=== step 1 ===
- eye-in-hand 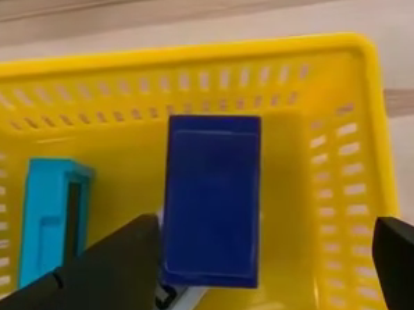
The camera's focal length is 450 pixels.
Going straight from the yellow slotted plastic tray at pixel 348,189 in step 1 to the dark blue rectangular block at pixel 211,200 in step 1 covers 5.0 centimetres.
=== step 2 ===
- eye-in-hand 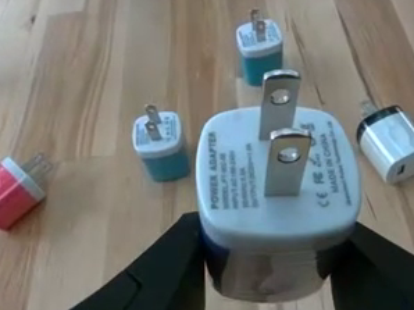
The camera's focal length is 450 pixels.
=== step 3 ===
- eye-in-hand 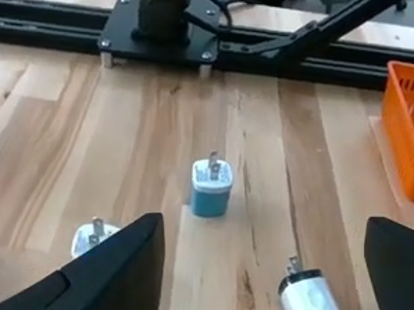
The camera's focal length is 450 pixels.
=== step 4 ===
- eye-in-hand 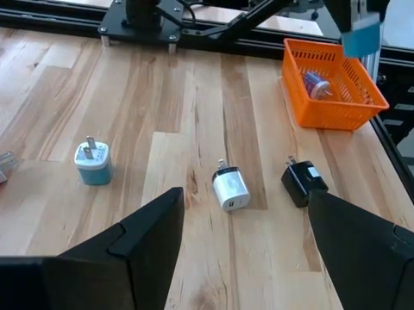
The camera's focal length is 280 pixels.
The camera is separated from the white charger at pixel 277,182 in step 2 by 7.5 centimetres.
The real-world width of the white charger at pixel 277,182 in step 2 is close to 2.8 centimetres.
